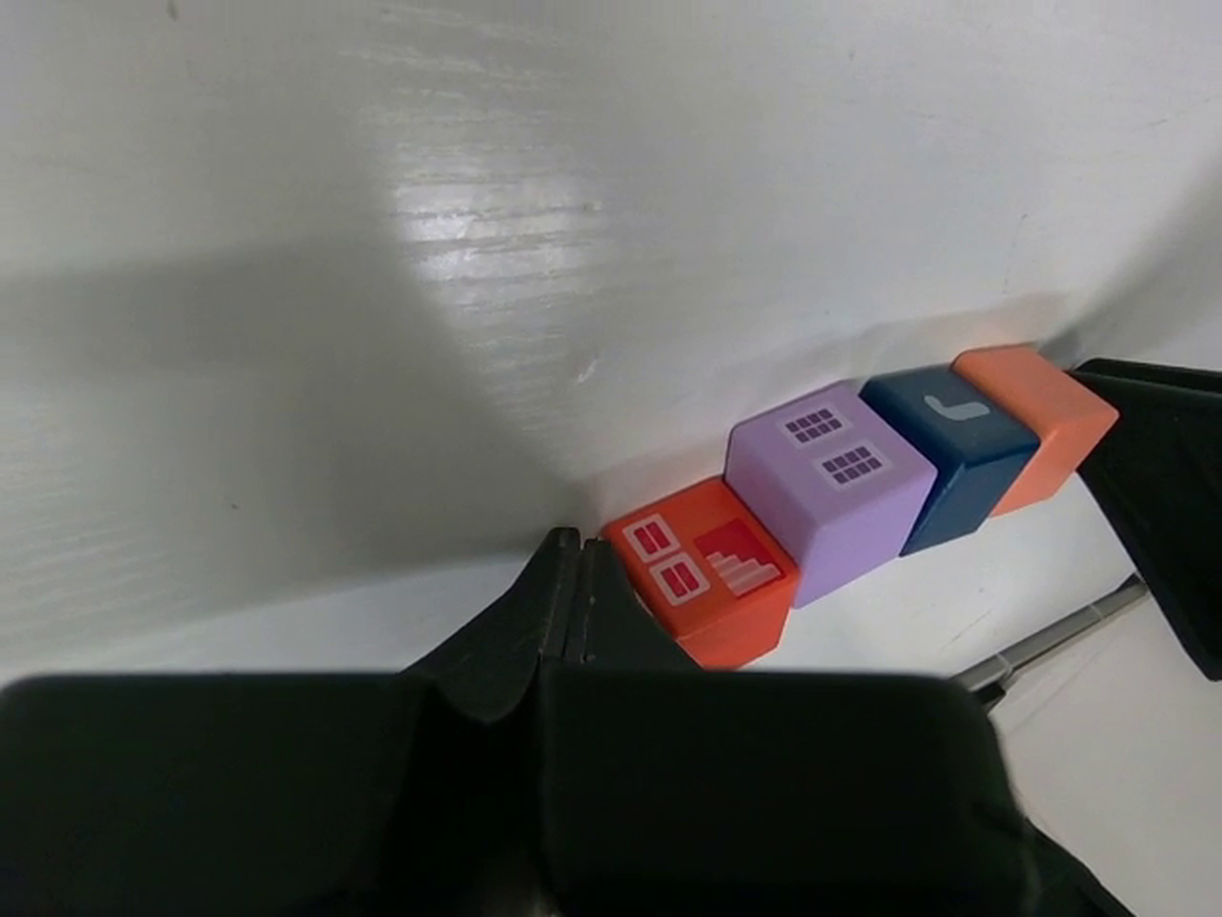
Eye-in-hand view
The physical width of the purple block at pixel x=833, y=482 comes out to 33 millimetres.
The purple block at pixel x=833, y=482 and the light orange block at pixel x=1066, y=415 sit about 66 millimetres from each other.
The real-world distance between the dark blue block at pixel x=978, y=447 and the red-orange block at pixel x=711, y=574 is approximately 63 millimetres.
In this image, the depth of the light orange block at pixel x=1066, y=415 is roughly 166 millimetres.
